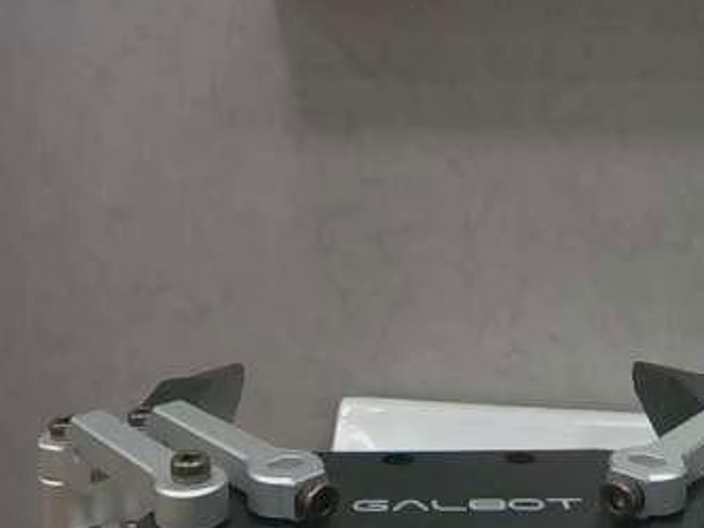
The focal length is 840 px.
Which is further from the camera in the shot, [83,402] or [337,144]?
[83,402]

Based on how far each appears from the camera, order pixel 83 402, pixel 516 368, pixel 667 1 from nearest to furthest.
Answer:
1. pixel 667 1
2. pixel 516 368
3. pixel 83 402

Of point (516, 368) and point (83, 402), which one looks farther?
point (83, 402)

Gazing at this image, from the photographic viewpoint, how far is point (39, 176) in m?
0.753

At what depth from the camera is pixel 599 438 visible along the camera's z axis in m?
0.675

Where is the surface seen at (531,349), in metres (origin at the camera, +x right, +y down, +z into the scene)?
(0.155, 0.073, 0.719)

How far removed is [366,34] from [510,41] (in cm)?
12.0

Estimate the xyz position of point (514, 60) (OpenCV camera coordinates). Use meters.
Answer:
(0.134, -0.169, 0.671)

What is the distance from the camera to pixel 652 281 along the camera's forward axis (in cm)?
69.1

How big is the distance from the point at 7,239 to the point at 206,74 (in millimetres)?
240

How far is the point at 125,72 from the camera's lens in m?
0.723

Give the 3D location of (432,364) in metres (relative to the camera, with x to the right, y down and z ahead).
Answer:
(0.071, 0.087, 0.735)

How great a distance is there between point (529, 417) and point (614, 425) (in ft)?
0.228

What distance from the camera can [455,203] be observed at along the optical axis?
27.68 inches

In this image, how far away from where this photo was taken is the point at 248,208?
2.399 ft

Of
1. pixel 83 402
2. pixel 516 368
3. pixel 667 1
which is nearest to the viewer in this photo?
pixel 667 1

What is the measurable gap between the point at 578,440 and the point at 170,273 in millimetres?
378

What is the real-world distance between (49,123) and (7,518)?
381mm

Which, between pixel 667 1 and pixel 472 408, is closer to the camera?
pixel 667 1

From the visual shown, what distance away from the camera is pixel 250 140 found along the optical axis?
719mm

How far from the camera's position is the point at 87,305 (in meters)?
0.772

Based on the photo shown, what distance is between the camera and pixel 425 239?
2.340 feet
